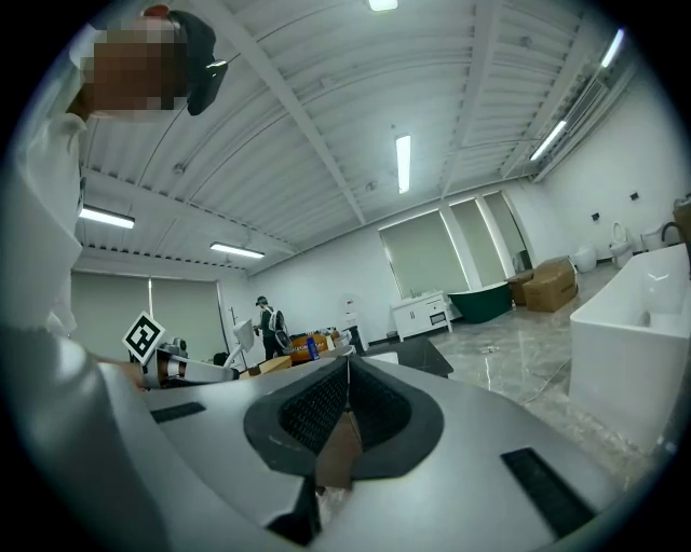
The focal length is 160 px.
The camera's distance to pixel (306, 161) comes out to 5.9 ft.
From the viewpoint of this photo, pixel (474, 315) is 8.3 ft away.
The camera's distance to pixel (286, 145) comes out to 4.8 ft.
In this photo, of pixel (383, 309) and pixel (424, 171), the more distant one is pixel (383, 309).
From where the picture was taken, pixel (351, 305) is about 11.6 ft away.
Looking through the camera, pixel (380, 176) is about 8.1 ft away.
